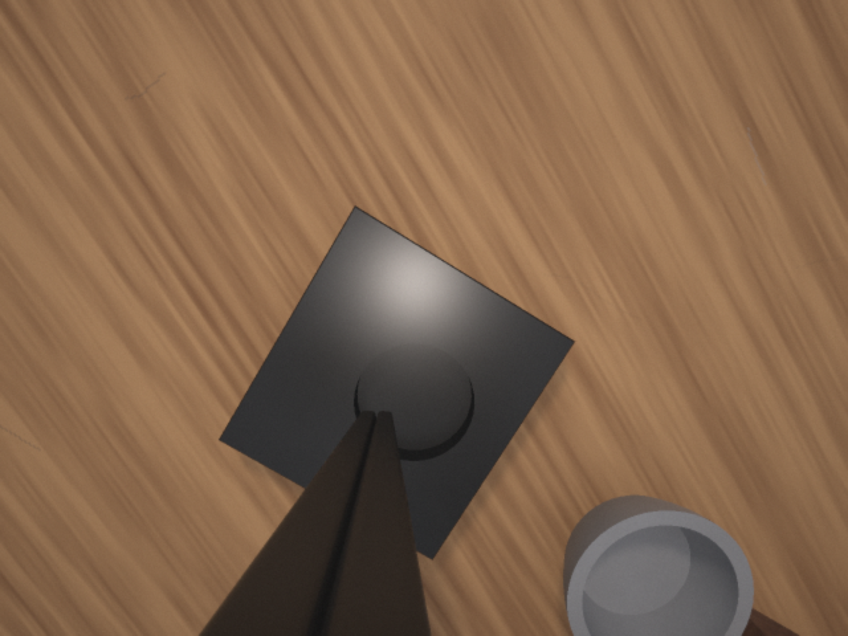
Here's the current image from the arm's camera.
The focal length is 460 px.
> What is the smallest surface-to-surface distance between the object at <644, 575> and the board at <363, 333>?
3.5 cm.
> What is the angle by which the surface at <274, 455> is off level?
0°.
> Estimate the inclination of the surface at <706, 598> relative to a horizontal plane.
74°.
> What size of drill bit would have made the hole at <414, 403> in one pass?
3.5 cm.
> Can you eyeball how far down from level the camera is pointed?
83°.
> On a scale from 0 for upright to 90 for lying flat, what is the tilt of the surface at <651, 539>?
90°.
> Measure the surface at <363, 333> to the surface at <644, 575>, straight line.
12.4 cm.
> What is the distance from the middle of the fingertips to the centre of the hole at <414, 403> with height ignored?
0.9 cm.
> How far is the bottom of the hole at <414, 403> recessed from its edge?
0.8 cm.
